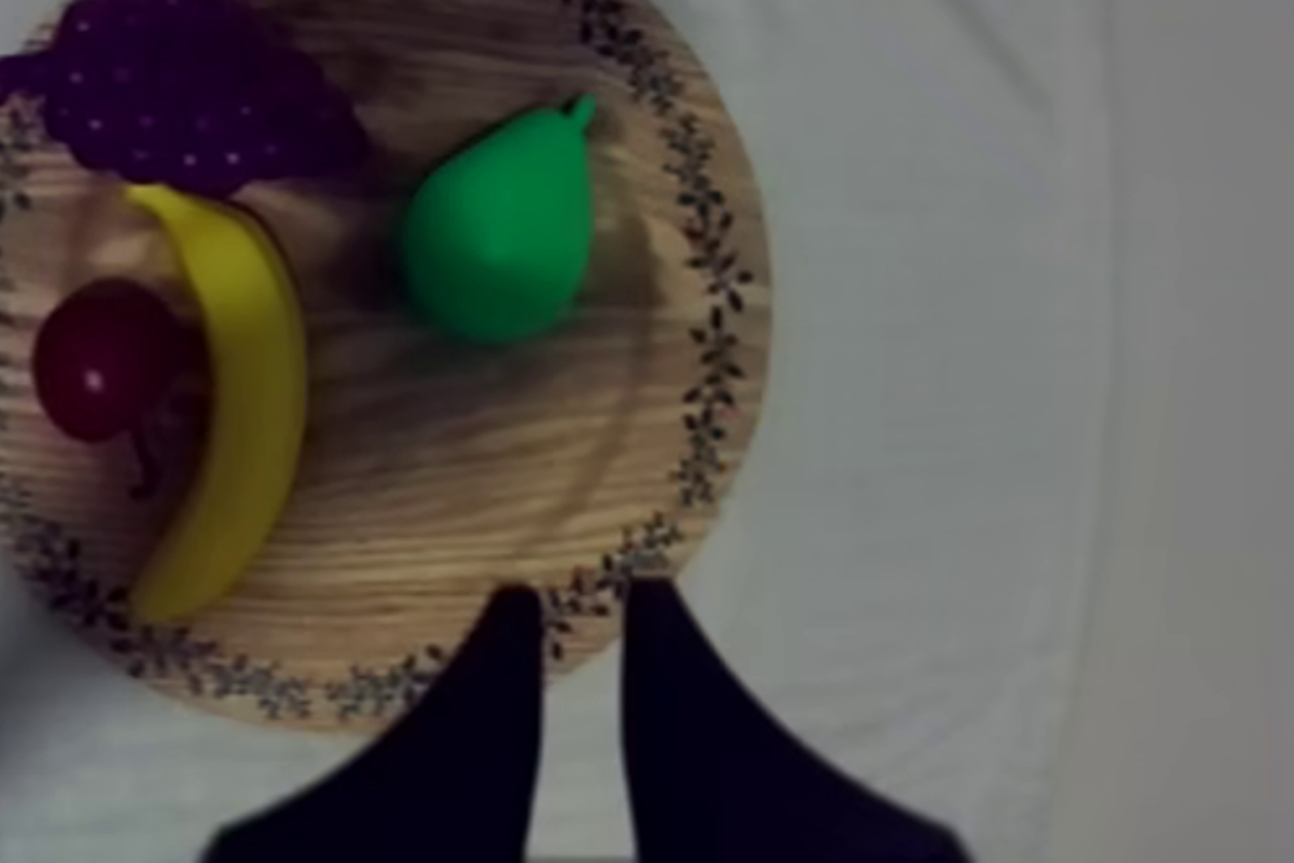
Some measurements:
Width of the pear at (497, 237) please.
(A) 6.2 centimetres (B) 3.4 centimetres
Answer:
A
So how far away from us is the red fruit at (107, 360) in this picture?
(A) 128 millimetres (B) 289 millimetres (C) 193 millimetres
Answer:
B
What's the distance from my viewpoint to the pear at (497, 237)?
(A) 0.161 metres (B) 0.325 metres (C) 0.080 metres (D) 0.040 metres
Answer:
B
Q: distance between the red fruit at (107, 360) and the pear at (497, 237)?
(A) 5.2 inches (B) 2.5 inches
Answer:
A
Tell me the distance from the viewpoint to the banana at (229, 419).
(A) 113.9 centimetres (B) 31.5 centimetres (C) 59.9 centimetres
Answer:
B
